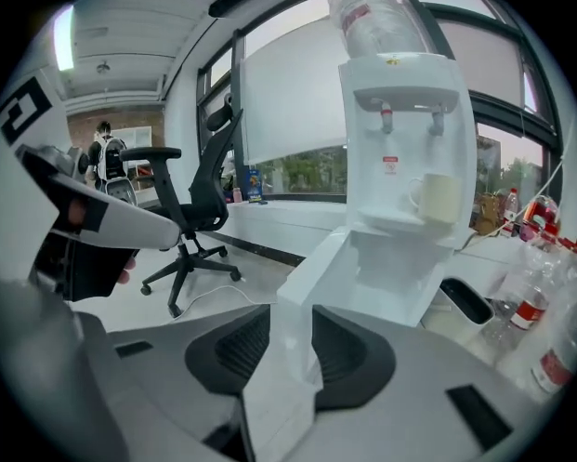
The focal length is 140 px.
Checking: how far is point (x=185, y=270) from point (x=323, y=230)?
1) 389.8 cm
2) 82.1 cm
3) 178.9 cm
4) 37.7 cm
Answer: 2
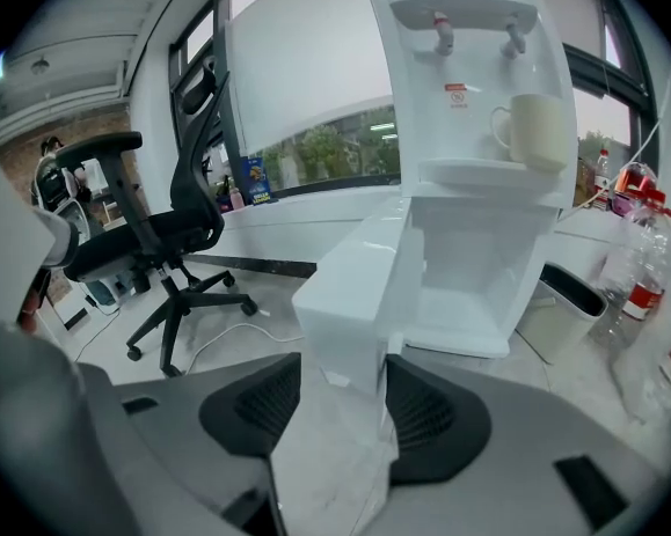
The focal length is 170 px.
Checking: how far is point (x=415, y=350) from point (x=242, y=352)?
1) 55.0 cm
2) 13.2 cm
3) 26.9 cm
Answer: 1
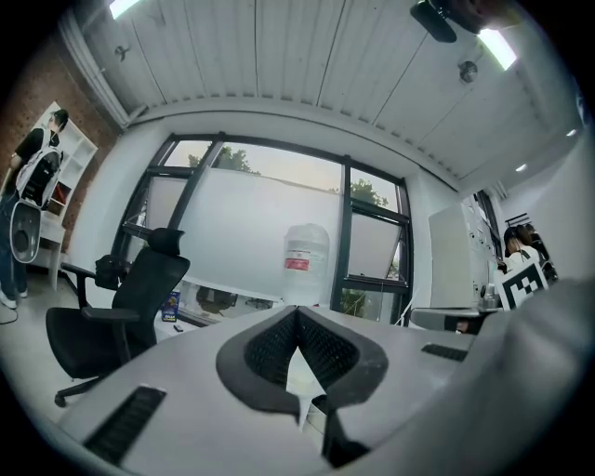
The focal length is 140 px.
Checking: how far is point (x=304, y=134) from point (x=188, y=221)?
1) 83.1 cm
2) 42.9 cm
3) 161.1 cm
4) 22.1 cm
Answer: 3
